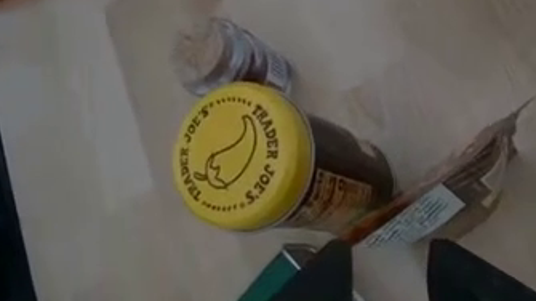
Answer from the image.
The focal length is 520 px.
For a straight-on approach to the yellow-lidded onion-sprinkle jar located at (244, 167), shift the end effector 1.6 inches to the left and 0.0 inches up.
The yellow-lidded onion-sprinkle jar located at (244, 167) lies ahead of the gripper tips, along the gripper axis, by 2.2 inches.
